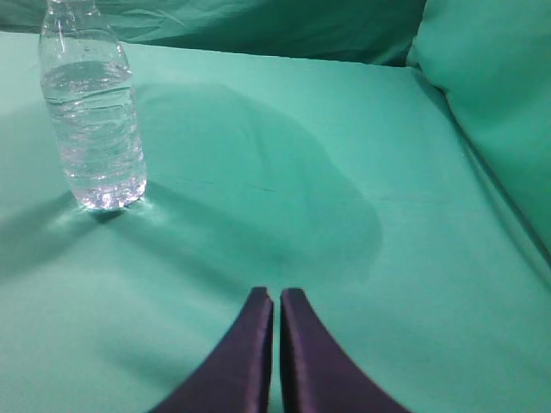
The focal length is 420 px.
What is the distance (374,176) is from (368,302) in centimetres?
15.5

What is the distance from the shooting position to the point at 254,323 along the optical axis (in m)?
0.09

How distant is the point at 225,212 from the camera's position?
0.36 m

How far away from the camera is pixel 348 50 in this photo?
2.278 ft

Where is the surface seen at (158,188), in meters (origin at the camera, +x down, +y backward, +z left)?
(-0.002, -0.379, 0.106)

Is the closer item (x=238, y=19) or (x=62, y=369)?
(x=62, y=369)

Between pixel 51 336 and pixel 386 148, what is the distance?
35.3 cm

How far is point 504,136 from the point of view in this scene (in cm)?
41.0

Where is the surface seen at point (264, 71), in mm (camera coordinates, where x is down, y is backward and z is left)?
(-172, -606, 18)

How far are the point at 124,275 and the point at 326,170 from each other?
0.698 ft

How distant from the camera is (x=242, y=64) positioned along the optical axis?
0.62m

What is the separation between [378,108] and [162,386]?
41.3cm

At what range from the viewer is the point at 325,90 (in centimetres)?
56.6

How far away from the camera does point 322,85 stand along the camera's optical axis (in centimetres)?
58.1

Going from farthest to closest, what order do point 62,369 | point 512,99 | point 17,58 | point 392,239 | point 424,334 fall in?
point 17,58 > point 512,99 > point 392,239 > point 424,334 > point 62,369

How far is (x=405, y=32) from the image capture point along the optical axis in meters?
0.67

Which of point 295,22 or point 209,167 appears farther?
point 295,22

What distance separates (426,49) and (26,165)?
20.78 inches

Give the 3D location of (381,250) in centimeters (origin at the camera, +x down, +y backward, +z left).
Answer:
(4.7, -33.7, -8.3)

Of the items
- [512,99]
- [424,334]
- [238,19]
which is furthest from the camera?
[238,19]

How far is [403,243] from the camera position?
345 mm

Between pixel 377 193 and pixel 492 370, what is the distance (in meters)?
0.18

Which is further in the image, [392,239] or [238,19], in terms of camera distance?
[238,19]
